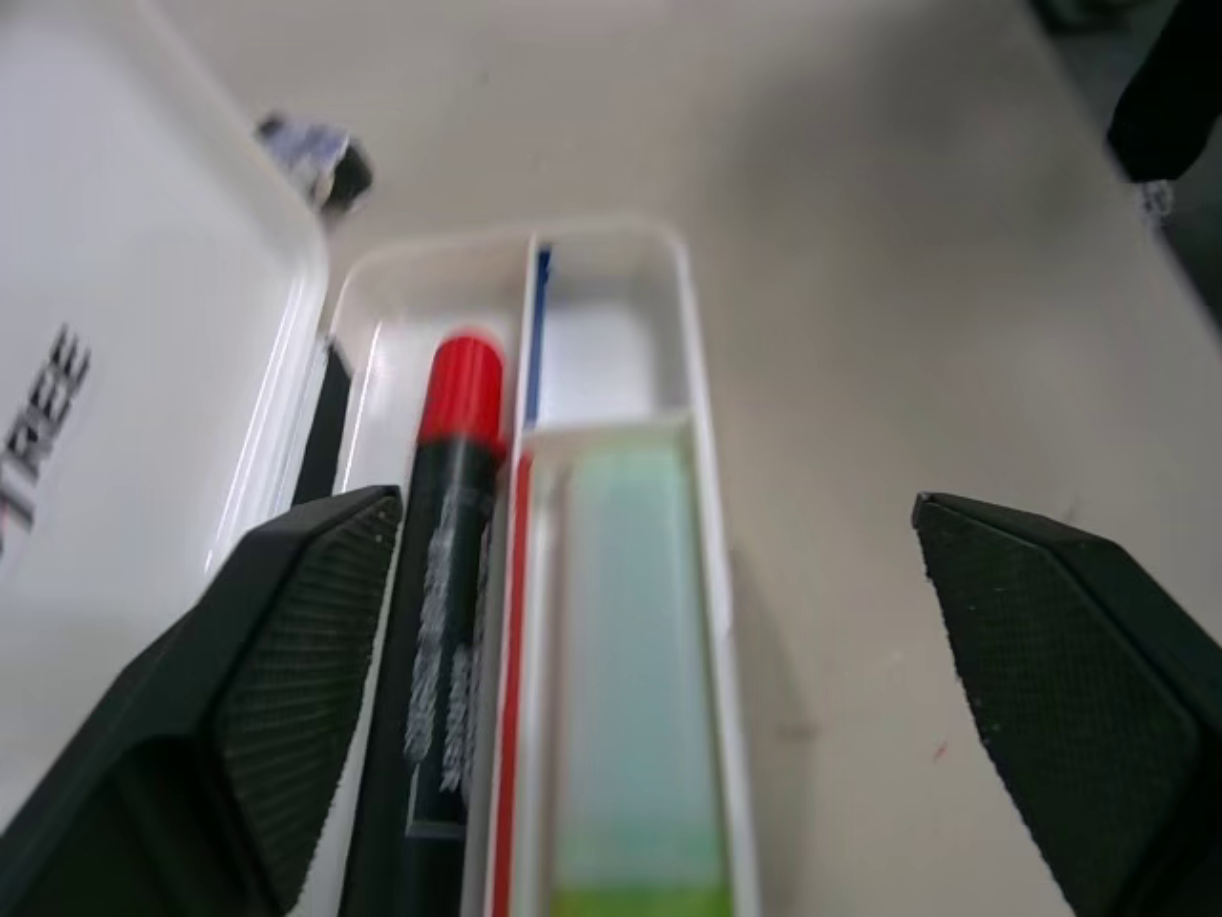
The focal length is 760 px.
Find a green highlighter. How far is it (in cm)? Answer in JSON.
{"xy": [638, 841], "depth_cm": 12.6}
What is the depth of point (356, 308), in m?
0.210
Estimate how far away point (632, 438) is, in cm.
17.3
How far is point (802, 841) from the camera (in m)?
0.123
